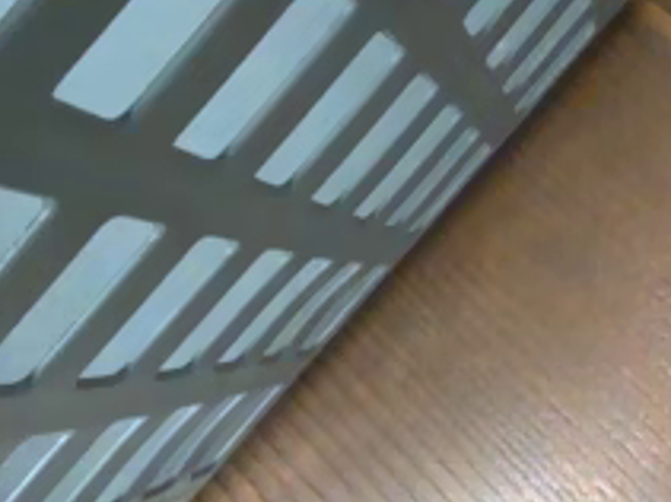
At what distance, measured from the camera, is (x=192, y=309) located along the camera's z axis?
0.156 metres

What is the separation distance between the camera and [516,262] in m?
0.277

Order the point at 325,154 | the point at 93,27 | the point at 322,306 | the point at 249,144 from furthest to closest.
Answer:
1. the point at 322,306
2. the point at 325,154
3. the point at 249,144
4. the point at 93,27

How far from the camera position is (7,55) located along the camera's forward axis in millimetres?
89

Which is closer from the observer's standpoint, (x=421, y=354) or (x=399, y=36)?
(x=399, y=36)

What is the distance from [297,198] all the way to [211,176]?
0.030 metres

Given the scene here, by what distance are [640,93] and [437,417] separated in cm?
10.4

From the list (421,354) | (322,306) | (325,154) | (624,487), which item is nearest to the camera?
(325,154)

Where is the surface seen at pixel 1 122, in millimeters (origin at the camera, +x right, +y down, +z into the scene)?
(-28, -11, 95)

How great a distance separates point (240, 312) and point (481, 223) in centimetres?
12.1

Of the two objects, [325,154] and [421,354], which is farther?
[421,354]

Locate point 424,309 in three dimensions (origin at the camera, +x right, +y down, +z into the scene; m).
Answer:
(0.025, 0.016, 0.285)

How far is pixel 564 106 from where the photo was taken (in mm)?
278

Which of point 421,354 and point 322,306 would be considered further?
point 421,354

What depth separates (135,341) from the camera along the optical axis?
14.8 cm

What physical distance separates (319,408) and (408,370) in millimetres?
28

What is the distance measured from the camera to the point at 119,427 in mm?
175

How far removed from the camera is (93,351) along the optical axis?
0.139 meters

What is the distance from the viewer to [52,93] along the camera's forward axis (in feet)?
0.324

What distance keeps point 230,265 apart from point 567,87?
153mm

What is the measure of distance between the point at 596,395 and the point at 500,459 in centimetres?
3.0

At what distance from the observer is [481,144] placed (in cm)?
22.5

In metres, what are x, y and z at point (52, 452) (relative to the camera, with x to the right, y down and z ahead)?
(-0.040, 0.029, 0.158)
